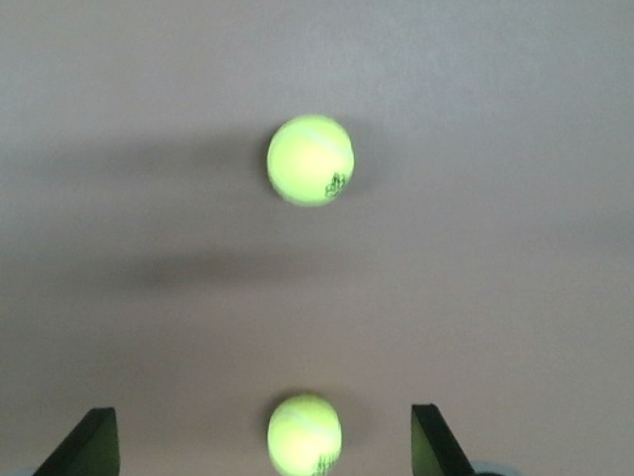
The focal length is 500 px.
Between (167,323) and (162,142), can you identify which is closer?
(162,142)

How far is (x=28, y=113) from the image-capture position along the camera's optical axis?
40.6 centimetres

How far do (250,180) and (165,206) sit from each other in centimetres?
7.8

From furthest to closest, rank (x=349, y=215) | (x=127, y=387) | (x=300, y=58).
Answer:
(x=127, y=387) > (x=349, y=215) > (x=300, y=58)

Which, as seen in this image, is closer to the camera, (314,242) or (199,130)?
(199,130)

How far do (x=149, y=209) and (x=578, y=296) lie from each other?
15.59 inches

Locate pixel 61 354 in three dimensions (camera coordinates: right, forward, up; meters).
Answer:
(-0.242, 0.459, -0.110)

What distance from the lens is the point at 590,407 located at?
49.5 cm

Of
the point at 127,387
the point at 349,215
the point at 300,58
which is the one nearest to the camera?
the point at 300,58

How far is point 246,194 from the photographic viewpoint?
0.430 meters

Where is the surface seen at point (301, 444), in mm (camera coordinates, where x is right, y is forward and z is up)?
(-13, 426, -177)

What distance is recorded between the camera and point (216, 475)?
49.9 cm

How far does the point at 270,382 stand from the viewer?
0.475 meters

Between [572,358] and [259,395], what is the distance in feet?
0.989

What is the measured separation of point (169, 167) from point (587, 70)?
0.359 meters

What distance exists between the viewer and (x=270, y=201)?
1.419ft

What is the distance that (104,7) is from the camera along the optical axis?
0.388 m

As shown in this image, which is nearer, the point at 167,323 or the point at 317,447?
the point at 317,447

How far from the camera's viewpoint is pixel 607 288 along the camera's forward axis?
46.5cm

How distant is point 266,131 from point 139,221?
0.137 metres

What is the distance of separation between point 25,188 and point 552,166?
45.7 centimetres

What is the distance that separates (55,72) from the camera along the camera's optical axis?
1.309 ft

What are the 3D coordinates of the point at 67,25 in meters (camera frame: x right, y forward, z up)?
(-0.202, 0.390, 0.172)
